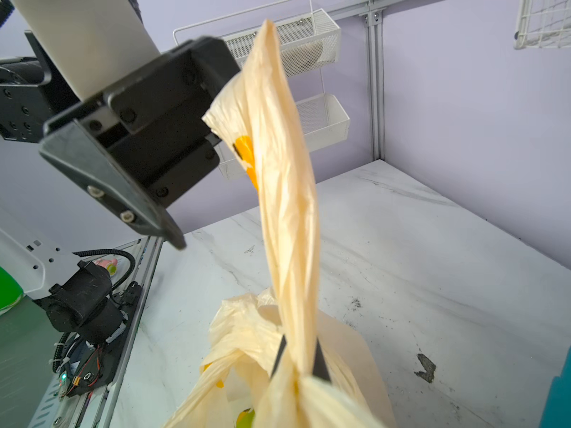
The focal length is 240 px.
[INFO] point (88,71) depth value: 12.7cm
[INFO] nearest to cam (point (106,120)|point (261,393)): Point (106,120)
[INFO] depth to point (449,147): 51.2cm
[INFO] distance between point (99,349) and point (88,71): 50.1cm
